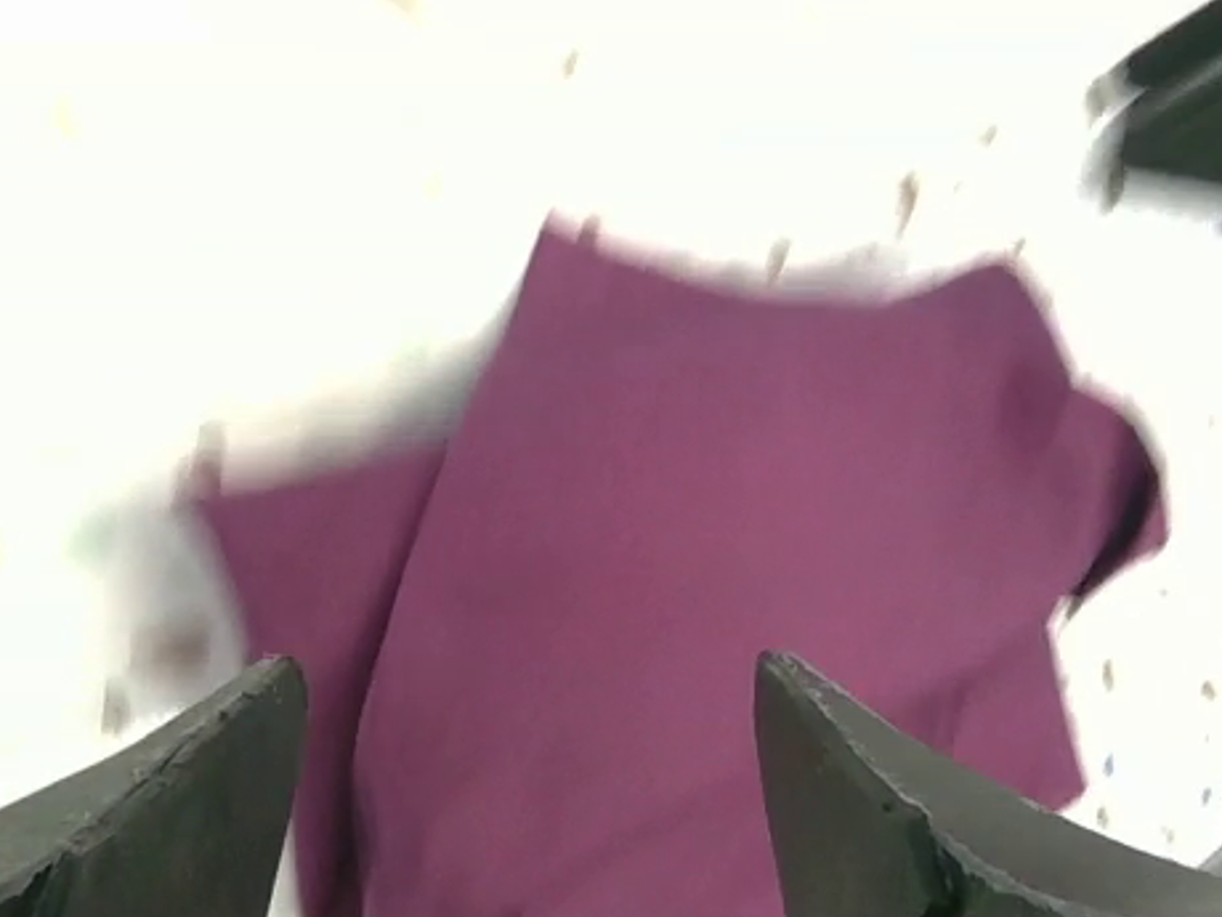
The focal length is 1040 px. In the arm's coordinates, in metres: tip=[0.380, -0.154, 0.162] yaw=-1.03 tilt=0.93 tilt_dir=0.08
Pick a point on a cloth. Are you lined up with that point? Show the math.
Cloth: at (692, 477)
Spot straight below the gripper: (332, 596)
Offset right in the image ≈ 0.099 m
Offset up in the image ≈ 0.026 m
Image right, in the arm's axes = (cos(yaw), sin(yaw)) = (cos(-1.03), sin(-1.03)) = (0.515, -0.857)
Image up, in the arm's axes = (-sin(yaw), cos(yaw)) = (0.857, 0.515)
Move = offset right × image right + offset up × image up = 0.099 × (0.515, -0.857) + 0.026 × (0.857, 0.515) = (0.073, -0.071) m
New position = tip + move = (0.380, -0.154) + (0.073, -0.071) = (0.453, -0.225) m
Distance to move = √(0.073² + (-0.071)²) = 0.102 m
Lined up (within 0.02 m)? 0.102 ≥ 0.02, so no
